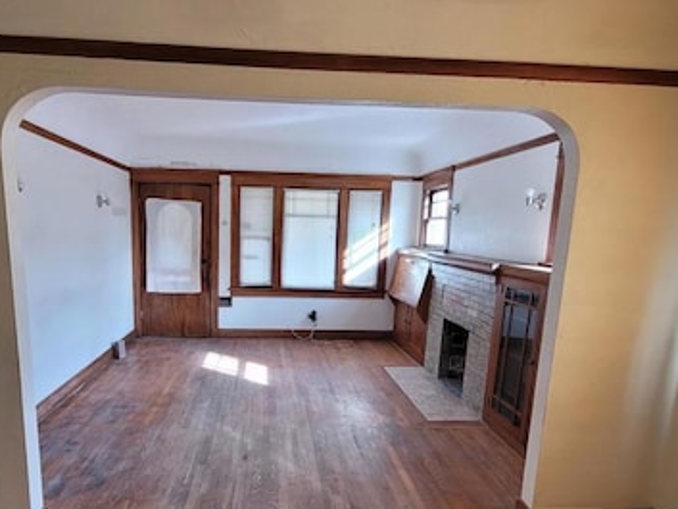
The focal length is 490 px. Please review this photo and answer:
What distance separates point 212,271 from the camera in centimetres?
605

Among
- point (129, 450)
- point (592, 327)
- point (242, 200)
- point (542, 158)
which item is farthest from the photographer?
point (242, 200)

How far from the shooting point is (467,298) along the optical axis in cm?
427

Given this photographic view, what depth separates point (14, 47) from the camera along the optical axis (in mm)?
1842

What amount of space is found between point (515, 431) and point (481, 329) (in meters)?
0.91

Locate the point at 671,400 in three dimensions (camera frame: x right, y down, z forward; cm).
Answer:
(156, 70, 235)

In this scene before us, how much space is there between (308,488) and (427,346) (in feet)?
9.11

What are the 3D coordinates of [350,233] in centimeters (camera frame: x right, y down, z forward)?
(12, -22, 629)

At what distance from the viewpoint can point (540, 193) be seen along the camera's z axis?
3.66 metres

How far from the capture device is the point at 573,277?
7.38ft

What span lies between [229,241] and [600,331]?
460 centimetres

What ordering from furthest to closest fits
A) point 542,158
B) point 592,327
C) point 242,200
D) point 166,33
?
1. point 242,200
2. point 542,158
3. point 592,327
4. point 166,33

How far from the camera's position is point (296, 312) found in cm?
624

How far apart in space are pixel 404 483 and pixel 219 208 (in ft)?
13.7

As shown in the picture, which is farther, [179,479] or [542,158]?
[542,158]

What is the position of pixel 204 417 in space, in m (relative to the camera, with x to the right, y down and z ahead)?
(-1.02, 1.25, 3.54)

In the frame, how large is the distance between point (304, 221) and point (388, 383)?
8.06 ft

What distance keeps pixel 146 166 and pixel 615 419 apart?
529cm

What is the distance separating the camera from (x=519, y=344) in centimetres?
340

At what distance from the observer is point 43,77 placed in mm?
1868

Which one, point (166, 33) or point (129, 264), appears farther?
point (129, 264)

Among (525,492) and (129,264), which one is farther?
(129,264)

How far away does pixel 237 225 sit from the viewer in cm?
607
